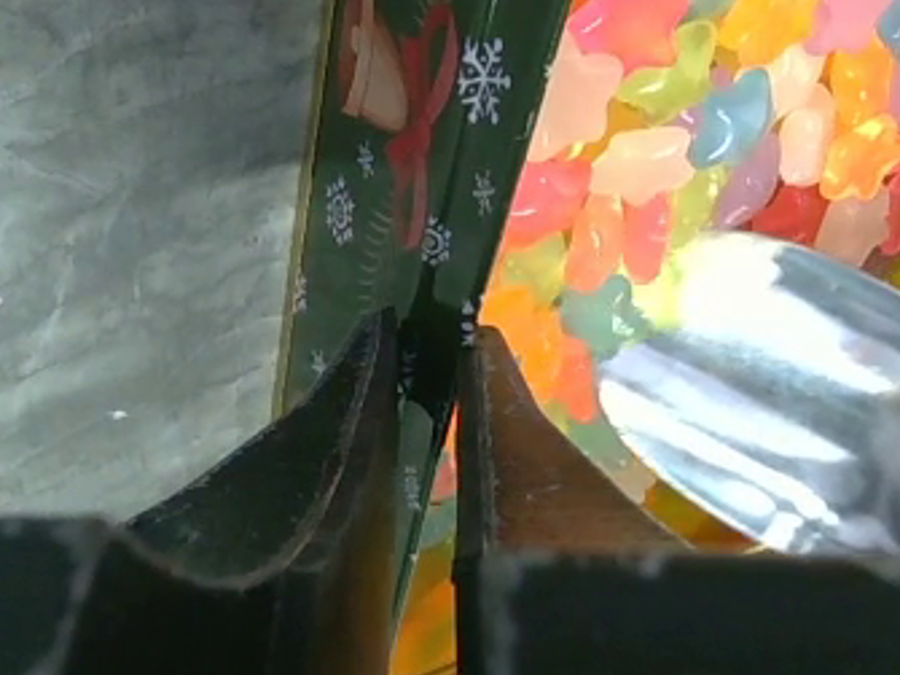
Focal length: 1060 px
Q: Tell the distance of the fingers tips to the tin @ (433,22).
[A] 0.05 metres
[B] 0.10 metres
A: [A]
